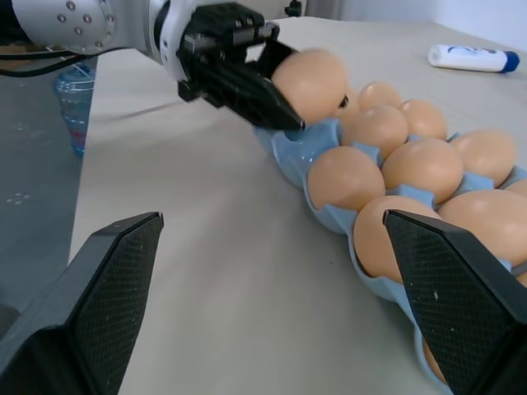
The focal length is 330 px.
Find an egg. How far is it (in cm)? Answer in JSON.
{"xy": [344, 178], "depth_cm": 17.2}
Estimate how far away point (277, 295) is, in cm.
16.3
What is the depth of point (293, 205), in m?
0.22
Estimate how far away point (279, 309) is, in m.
0.16
